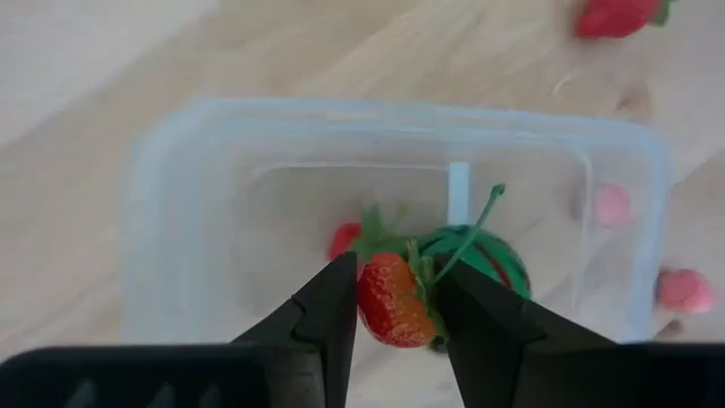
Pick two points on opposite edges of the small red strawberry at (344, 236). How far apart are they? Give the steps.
Physical size ≈ 2.4 cm
Endpoints: (327, 259), (355, 223)
Size in pixels = √((355 - 327)² + (259 - 223)²) = 46 px
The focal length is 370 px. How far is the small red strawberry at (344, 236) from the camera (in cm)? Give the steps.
Distance from the camera = focal length × physical size / size in pixels = 370 × 2.4 / 46 = 19.3 cm
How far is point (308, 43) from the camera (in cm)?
17.0
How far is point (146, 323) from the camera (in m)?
0.17
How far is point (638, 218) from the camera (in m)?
0.24
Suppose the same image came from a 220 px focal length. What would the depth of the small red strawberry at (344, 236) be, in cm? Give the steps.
Distance from the camera = focal length × physical size / size in pixels = 220 × 2.4 / 46 = 11.5 cm
